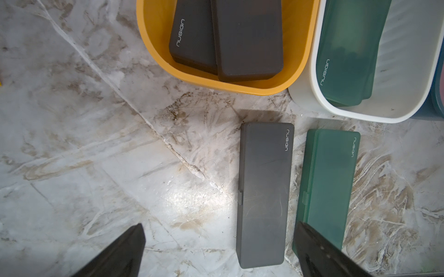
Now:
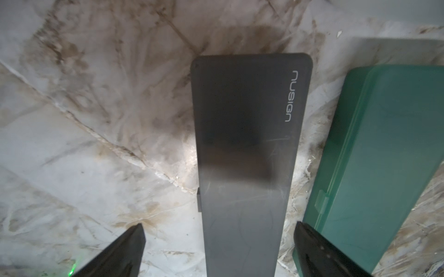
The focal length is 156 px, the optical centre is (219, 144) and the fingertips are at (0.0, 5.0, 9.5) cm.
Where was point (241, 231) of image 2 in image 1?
[264, 221]
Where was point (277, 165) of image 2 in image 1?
[283, 174]
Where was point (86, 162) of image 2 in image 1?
[168, 175]
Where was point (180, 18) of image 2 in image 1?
[236, 105]
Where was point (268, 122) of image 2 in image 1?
[278, 151]
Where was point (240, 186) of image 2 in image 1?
[264, 186]
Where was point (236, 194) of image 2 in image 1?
[262, 191]
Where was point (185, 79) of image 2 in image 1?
[235, 130]
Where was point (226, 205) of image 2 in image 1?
[256, 199]
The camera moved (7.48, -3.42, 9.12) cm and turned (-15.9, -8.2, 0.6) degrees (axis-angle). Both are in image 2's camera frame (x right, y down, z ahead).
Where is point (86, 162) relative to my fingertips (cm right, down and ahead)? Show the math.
Same point in image 1: (168, 175)
Lens distortion: small
Without the rotation = (168, 175) rotated by (15.9, 8.2, -0.6) degrees = (193, 131)
Disparity in x = 193 − 86 = 107 px
Pixels from centre = 193 − 219 = -26 px
Depth = (focal length × move right − pixels from centre × move ahead) / disparity = (156 × 7.48 − (-26) × 9.12) / 107 = (1166.88 − (-237.12)) / 107 = 1404 / 107 = 13.1 cm
Right of the camera = (x − centre x) × depth / focal length = (86 − 219) × 13.1 / 156 = -11.2 cm
Down from the camera = (y − centre y) × depth / focal length = (162 − 144) × 13.1 / 156 = 1.5 cm
From the fingertips = (right, down, depth) − fingertips = (-11.2, 1.5, 13.1) − (0.0, 5.0, 9.5) = (-11.2, -3.5, 3.6) cm
Would closing now pinch that exact spot? no
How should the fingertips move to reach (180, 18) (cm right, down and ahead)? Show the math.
Same point in image 1: (236, 105)
Lens distortion: small
Without the rotation = (236, 105) rotated by (15.9, 8.2, -0.6) degrees = (262, 52)
Disparity in x = 262 − 180 = 82 px
Pixels from centre = 262 − 219 = 43 px
Depth = (focal length × move right − pixels from centre × move ahead) / disparity = (156 × 7.48 − 43 × 9.12) / 82 = (1166.88 − 392.16) / 82 = 774.72 / 82 = 9.4 cm
Right of the camera ≈ -2.4 cm
Down from the camera ≈ -7.1 cm
From the fingertips = (right, down, depth) − fingertips = (-2.4, -7.1, 9.4) − (0.0, 5.0, 9.5) = (-2.4, -12.1, -0.1) cm
Would closing now pinch that exact spot? no
